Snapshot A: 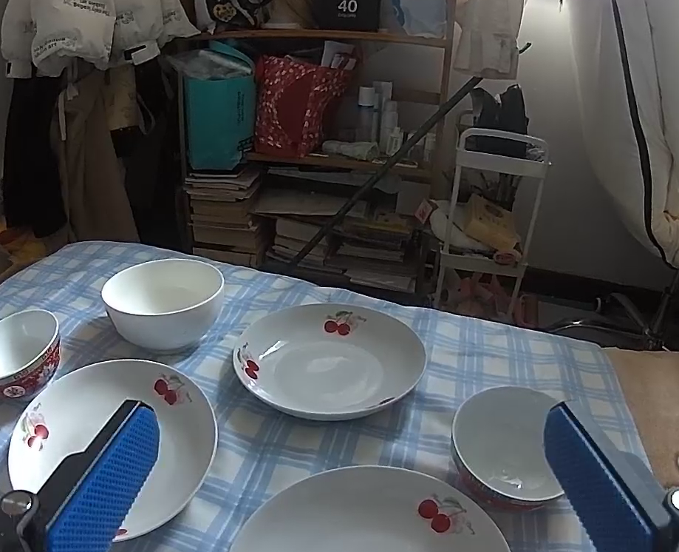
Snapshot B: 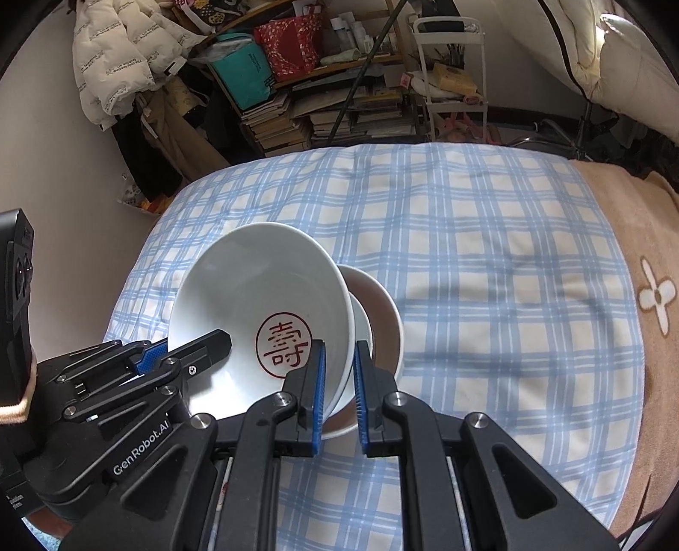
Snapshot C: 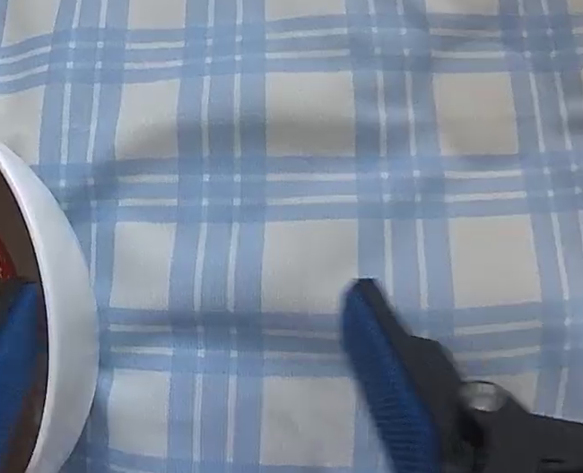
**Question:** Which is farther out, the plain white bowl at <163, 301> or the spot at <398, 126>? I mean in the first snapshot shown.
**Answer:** the spot at <398, 126>

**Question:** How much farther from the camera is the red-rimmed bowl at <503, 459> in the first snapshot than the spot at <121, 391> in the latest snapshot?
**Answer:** 18 cm

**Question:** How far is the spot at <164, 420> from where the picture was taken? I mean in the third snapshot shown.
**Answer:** approx. 17 cm

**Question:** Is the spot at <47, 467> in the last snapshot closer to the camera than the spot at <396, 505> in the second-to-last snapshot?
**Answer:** yep

